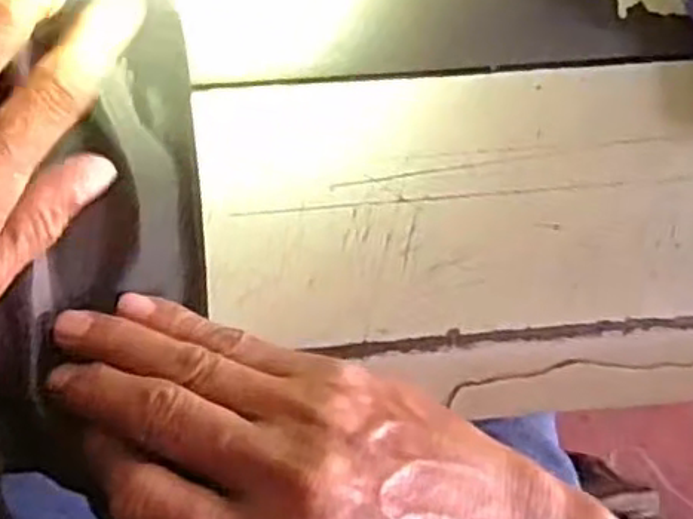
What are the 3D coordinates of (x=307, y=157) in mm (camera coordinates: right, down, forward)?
(-14, -36, 300)

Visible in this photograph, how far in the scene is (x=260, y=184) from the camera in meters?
0.298

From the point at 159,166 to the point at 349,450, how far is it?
0.114 metres

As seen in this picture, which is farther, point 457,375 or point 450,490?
point 457,375

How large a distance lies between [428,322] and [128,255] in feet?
0.347

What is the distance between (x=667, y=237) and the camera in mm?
322

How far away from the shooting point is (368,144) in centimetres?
30.3

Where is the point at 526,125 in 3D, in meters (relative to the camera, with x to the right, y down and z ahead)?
(0.063, -0.048, 0.311)

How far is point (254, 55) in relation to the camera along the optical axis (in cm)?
29.6

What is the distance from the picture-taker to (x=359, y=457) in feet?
0.814

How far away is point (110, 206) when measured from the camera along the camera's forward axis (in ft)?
0.961

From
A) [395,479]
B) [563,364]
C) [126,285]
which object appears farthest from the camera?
[563,364]

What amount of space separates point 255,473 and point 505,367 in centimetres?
11.8

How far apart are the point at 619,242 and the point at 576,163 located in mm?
32

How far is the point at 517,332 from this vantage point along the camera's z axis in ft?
1.032

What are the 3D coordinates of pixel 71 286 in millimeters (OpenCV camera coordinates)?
(-92, 9, 288)

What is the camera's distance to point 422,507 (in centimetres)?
25.1

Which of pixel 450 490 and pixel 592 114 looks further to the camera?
pixel 592 114

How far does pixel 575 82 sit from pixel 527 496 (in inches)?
5.61

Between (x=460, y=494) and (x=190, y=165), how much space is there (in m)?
0.135

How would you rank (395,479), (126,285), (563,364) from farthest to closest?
(563,364) > (126,285) > (395,479)

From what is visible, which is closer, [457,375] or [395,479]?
[395,479]

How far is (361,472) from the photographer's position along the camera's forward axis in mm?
246
